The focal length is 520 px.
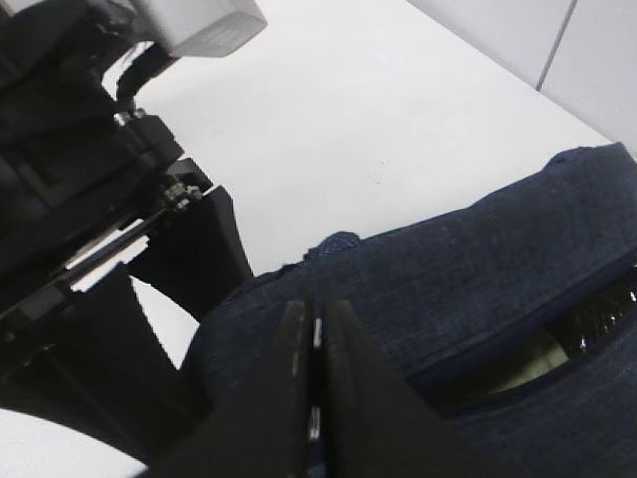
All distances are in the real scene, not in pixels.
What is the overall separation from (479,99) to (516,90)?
4.6 cm

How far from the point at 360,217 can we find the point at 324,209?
0.033 m

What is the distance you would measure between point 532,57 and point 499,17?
0.060 m

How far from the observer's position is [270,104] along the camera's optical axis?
0.547 metres

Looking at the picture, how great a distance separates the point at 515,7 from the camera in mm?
542

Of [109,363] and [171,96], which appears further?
[171,96]

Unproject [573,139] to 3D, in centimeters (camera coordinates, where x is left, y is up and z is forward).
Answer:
(-25.1, 9.8, 51.0)

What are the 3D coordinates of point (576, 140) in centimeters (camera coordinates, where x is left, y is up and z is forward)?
(-25.4, 9.7, 50.8)

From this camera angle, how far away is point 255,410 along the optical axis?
0.247 feet

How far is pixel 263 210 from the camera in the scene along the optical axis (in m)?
0.453

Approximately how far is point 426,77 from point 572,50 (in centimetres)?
14.7

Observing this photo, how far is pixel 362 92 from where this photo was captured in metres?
0.562

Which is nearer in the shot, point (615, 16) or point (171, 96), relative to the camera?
point (615, 16)

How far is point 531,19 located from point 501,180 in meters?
0.189

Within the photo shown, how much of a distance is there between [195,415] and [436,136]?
419 millimetres

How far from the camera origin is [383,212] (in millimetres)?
452

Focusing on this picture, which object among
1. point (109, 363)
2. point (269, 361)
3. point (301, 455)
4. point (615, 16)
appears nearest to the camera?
point (301, 455)

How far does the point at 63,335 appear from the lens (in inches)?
5.78

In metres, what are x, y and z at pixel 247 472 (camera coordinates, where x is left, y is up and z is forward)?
(0.008, -0.027, 0.060)

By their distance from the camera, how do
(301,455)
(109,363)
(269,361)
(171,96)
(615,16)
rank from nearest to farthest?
(301,455), (269,361), (109,363), (615,16), (171,96)

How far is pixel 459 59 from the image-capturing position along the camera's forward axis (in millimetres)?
598

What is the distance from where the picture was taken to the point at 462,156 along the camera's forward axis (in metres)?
0.496

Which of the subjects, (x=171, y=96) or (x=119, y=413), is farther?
(x=171, y=96)
